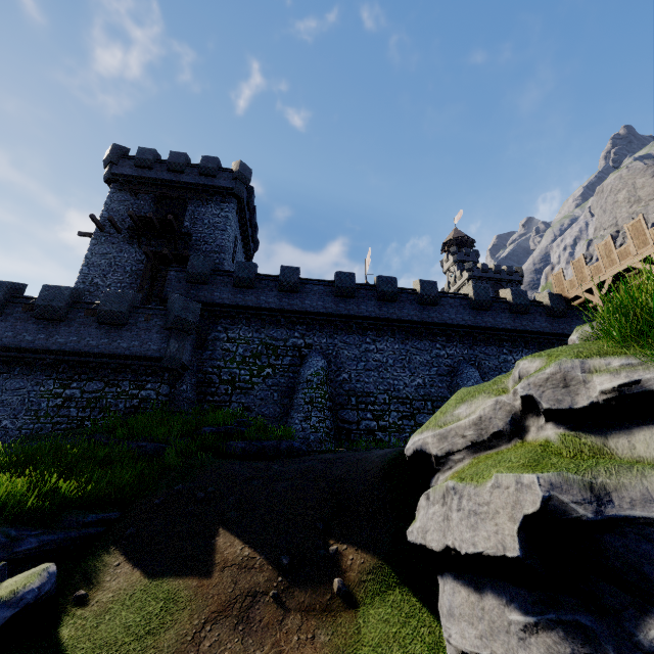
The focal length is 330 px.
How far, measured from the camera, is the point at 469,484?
4242mm

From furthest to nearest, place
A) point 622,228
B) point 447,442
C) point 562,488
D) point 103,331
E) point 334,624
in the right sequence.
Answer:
1. point 622,228
2. point 103,331
3. point 334,624
4. point 447,442
5. point 562,488

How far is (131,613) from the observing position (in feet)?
20.2

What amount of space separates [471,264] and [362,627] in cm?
6323

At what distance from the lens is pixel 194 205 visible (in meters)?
26.6

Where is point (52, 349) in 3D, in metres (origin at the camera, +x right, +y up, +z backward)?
(-13.67, -1.15, -16.30)

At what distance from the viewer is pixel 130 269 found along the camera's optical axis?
78.3 feet

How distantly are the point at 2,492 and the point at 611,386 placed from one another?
11.8 meters

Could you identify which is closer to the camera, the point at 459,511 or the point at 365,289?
the point at 459,511

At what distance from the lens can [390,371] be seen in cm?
2170

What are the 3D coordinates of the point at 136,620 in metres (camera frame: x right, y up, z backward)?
(-3.50, -5.40, -6.01)

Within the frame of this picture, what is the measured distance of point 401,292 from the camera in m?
23.4

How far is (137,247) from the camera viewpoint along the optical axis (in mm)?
24562

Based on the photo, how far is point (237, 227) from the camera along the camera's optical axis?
2922 cm

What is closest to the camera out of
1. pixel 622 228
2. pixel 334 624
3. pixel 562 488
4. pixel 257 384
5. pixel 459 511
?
pixel 562 488

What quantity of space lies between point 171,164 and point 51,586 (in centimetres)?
2862

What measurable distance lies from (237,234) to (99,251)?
10.6m

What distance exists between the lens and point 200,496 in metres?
9.62

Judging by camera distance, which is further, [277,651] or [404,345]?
[404,345]

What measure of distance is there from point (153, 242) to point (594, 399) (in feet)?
90.5

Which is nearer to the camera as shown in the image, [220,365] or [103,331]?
[103,331]

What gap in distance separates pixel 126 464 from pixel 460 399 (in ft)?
35.6

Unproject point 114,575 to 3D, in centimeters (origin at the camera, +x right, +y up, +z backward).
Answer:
(-452, -531, -697)
